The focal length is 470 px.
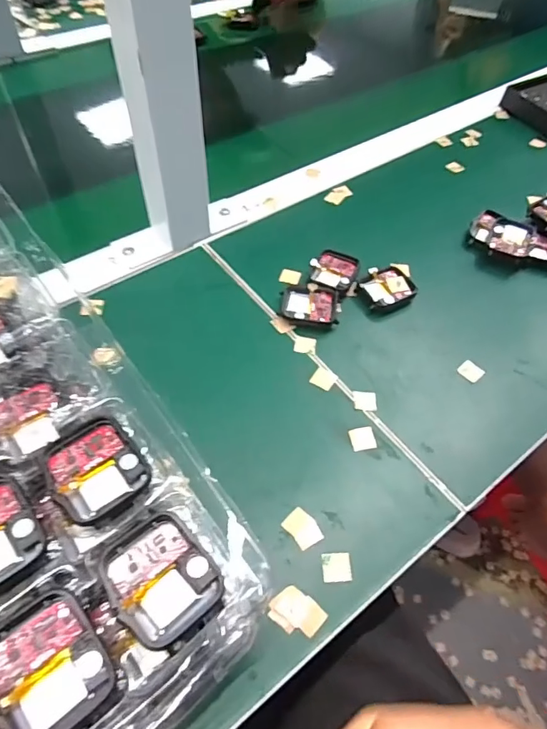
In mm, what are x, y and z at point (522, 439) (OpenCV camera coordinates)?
(171, 51, 323)

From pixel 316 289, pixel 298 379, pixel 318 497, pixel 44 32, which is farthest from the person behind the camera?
pixel 44 32

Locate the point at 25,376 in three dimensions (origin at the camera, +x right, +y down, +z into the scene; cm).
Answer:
(-12.5, 0.6, 23.9)

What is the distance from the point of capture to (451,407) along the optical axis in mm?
335

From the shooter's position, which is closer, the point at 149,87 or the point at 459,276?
the point at 149,87

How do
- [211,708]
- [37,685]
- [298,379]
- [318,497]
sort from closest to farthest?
1. [37,685]
2. [211,708]
3. [318,497]
4. [298,379]

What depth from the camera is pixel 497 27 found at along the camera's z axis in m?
1.932

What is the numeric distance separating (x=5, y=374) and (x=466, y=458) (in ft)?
0.910

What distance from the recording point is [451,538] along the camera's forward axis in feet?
3.286

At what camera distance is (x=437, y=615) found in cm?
92.9

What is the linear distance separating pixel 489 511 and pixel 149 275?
0.923 meters

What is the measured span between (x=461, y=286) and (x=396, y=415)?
15.1 centimetres

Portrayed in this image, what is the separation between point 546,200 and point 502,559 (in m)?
0.870

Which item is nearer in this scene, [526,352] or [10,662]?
[10,662]

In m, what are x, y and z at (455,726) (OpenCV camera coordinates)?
(0.070, 0.139, 0.181)

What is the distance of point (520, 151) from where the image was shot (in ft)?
1.756

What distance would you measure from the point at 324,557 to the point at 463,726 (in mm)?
106

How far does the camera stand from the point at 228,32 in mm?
717

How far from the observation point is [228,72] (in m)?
1.194

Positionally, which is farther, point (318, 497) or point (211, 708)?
point (318, 497)

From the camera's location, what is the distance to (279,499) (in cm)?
29.2

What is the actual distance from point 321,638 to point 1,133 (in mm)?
793

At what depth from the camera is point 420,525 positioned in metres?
0.286
